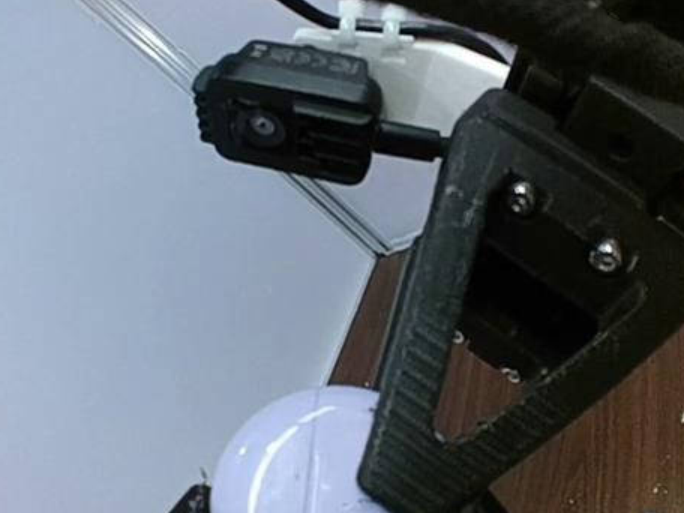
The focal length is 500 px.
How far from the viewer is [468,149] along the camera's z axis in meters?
0.10

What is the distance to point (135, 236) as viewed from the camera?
676 mm

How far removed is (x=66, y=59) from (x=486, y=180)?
79.6 cm

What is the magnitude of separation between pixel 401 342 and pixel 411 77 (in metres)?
0.08

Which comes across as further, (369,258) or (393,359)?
(369,258)

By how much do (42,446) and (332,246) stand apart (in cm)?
57.9

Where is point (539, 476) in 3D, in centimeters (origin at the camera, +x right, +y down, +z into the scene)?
(17.3, 19.2, 39.1)

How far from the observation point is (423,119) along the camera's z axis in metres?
0.14

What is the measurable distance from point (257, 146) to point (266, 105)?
1.6 cm

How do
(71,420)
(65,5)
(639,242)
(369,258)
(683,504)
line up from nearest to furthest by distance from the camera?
1. (639,242)
2. (683,504)
3. (71,420)
4. (65,5)
5. (369,258)

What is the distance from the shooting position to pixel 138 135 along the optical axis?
2.370ft

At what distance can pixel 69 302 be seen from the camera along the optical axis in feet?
1.92

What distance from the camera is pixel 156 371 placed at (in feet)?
2.08

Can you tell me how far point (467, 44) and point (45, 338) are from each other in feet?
1.99

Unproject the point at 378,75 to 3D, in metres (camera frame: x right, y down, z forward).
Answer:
(0.011, -0.052, 0.139)

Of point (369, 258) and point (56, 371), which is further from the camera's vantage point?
point (369, 258)

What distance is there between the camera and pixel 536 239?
0.10 meters

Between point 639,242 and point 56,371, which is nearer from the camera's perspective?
point 639,242

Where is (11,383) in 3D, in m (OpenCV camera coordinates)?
(-0.398, 0.154, 0.506)

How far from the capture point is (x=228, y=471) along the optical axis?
0.285 feet

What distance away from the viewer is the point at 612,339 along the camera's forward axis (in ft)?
0.29

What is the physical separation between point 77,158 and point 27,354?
0.29 m

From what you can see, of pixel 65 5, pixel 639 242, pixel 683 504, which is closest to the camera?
pixel 639 242
